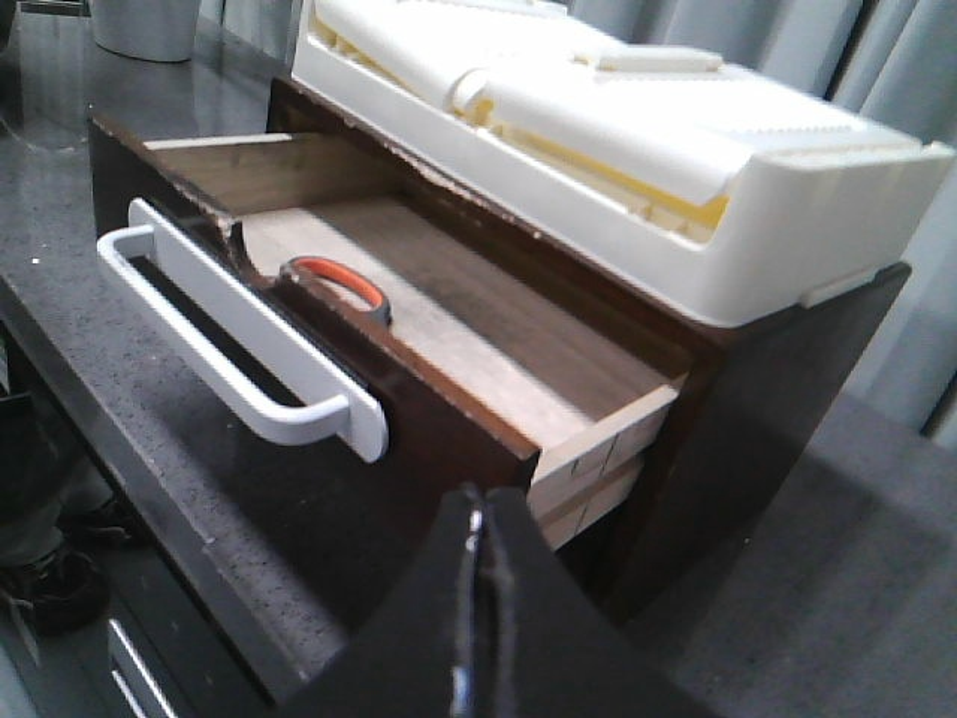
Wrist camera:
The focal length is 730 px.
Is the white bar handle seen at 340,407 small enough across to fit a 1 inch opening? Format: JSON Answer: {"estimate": false}
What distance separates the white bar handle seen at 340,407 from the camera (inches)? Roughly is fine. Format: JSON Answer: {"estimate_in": 11}
